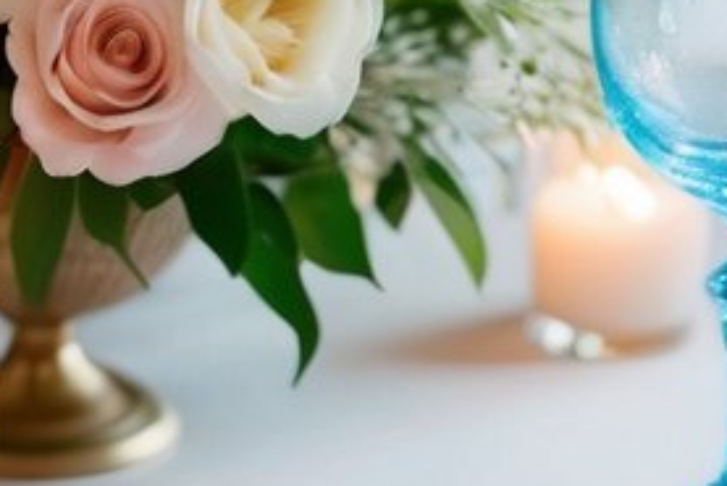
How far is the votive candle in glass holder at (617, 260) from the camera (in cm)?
132.2
